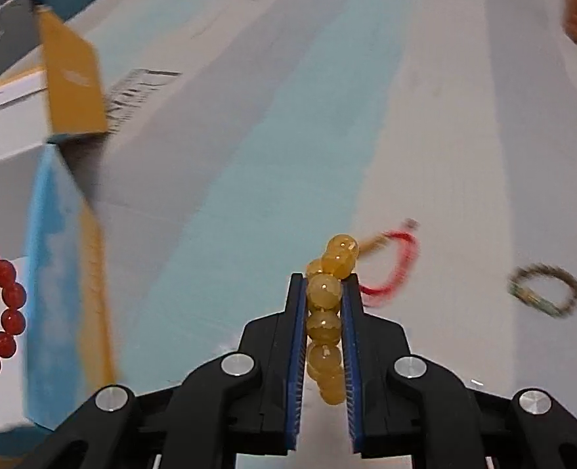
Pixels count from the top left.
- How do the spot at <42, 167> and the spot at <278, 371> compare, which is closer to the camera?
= spot at <278, 371>
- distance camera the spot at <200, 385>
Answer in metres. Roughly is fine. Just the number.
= 0.08
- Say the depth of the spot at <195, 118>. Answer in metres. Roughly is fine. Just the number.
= 0.50
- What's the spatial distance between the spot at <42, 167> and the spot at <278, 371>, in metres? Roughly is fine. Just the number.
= 0.28
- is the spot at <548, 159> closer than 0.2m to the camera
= nope
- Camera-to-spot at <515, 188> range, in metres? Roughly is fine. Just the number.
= 0.37
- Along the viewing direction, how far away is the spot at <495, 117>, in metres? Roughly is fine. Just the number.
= 0.46
